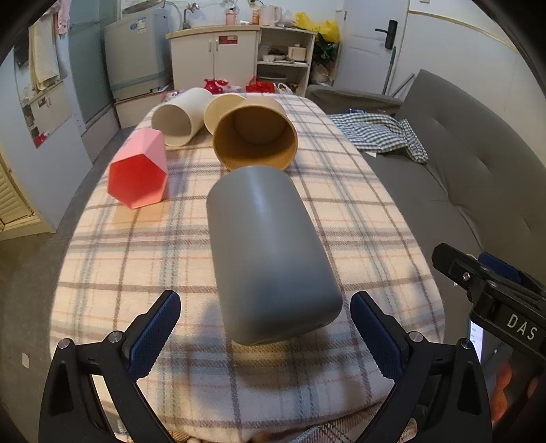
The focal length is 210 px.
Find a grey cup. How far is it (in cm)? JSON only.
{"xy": [270, 252], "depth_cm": 9.9}
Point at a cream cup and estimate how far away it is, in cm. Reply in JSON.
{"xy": [181, 119], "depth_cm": 25.9}
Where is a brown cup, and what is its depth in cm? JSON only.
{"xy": [254, 136], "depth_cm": 27.0}
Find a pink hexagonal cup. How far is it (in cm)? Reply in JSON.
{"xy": [140, 170], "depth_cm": 16.9}
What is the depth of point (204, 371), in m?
0.114
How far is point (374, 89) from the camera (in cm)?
109.7
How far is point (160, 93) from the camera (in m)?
1.285
